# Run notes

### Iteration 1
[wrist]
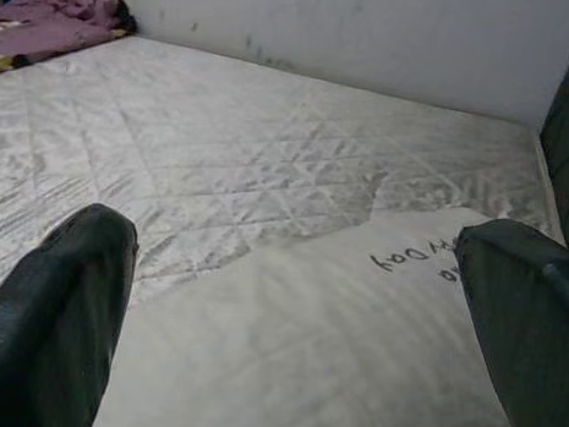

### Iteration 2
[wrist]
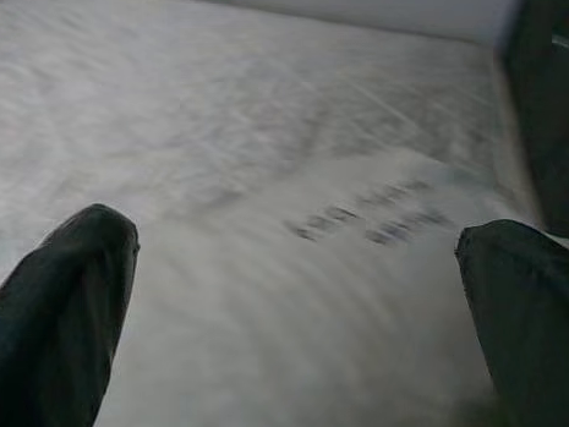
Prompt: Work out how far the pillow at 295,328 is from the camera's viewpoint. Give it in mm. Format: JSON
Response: {"estimate_mm": 326}

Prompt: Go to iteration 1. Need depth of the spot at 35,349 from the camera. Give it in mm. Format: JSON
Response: {"estimate_mm": 59}

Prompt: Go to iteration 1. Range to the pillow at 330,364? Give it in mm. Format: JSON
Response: {"estimate_mm": 370}

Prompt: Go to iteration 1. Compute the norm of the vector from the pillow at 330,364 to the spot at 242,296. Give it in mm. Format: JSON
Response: {"estimate_mm": 100}

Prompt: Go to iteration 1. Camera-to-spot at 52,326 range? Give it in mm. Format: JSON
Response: {"estimate_mm": 62}

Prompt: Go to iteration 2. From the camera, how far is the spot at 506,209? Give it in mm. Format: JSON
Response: {"estimate_mm": 487}

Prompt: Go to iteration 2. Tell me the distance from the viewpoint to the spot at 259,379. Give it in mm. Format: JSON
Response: {"estimate_mm": 297}

